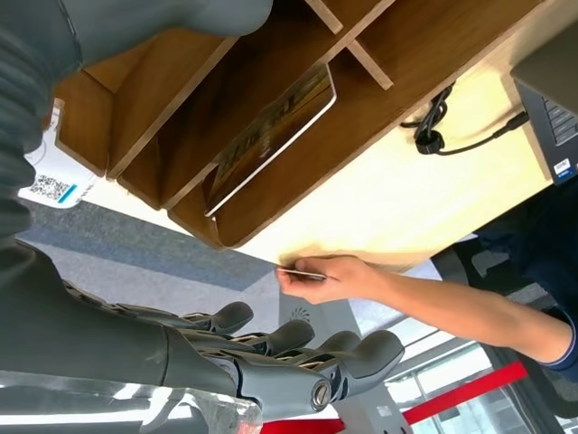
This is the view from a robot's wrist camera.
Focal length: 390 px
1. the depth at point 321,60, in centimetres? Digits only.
13.4
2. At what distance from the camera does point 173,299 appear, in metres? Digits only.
1.912
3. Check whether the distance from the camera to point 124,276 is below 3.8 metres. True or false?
True.
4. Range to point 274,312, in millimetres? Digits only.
2273
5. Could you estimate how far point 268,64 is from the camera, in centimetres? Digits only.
15.3
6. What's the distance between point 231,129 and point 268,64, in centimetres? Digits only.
2.9
